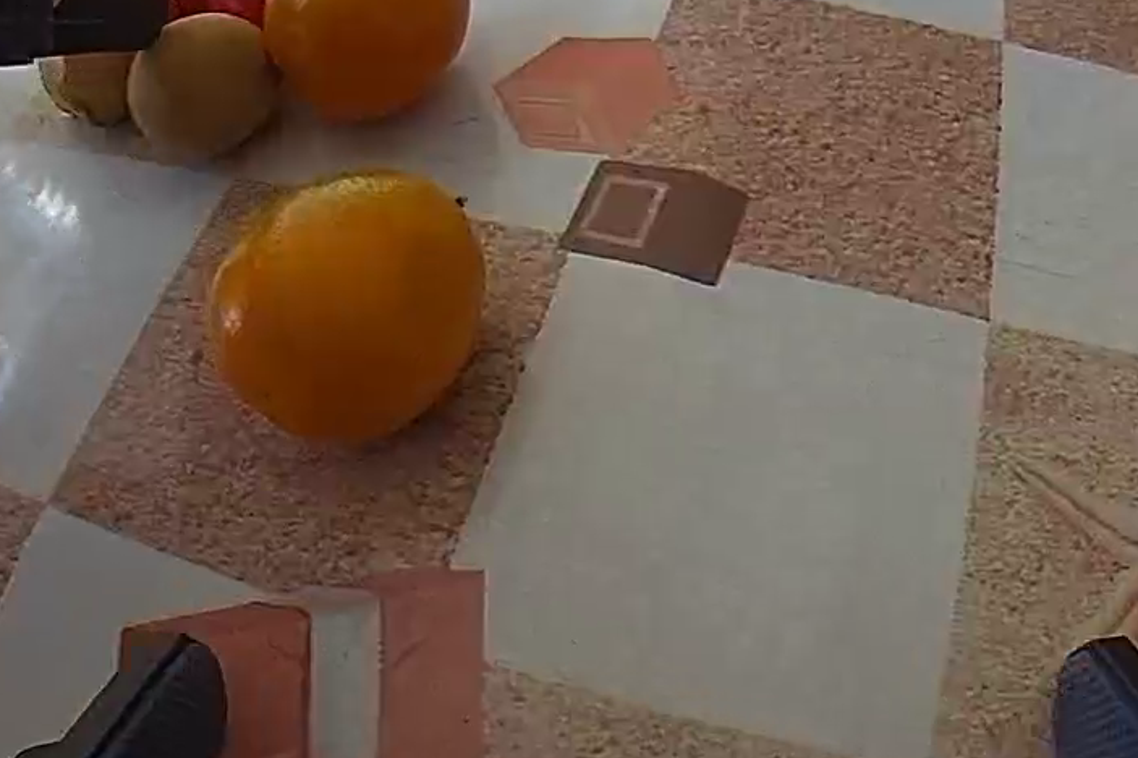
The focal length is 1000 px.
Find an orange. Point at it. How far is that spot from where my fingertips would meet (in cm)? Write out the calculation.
Where the fingertips would meet: pixel (641, 630), depth: about 12.9 cm
Orange: pixel (348, 295), depth: about 11.4 cm
Ahead = object depth - fingertip depth = 11.4 - 12.9 = -1.5 cm
Right of the fingertips: about -3.5 cm
Down from the fingertips: about -4.4 cm
Total distance = sqrt(ahead^2 + right^2 + down^2) = sqrt((-1.5)^2 + (-3.5)^2 + (-4.4)^2) = 5.8 cm
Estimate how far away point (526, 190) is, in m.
0.16
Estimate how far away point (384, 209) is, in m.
0.12
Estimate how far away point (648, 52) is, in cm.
17.4
